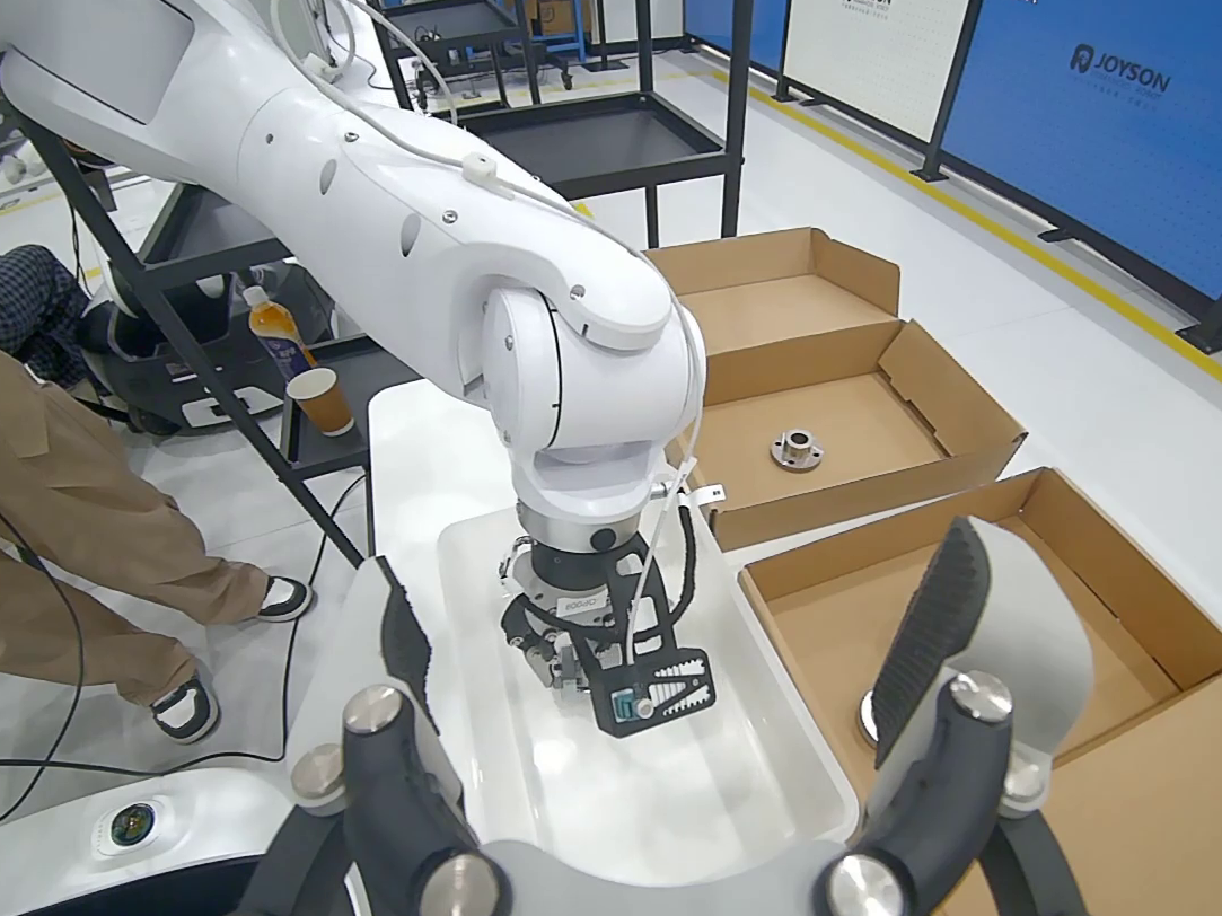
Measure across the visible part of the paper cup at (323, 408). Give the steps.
Physical size ≈ 11.1 cm
Edge pixels: (305, 371), (337, 435)
Size in the image = √((337 − 305)² + (435 − 371)²) = 72 px
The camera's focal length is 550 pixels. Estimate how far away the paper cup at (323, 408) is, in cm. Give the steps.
Distance = focal length × physical size ÷ size in the image = 550 × 11.1 ÷ 72 = 84.8 cm
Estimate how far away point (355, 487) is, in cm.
131.8
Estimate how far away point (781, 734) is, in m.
0.376
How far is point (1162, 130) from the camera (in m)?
1.626
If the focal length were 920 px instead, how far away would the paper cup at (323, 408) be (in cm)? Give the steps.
Distance = focal length × physical size ÷ size in the image = 920 × 11.1 ÷ 72 = 141.8 cm
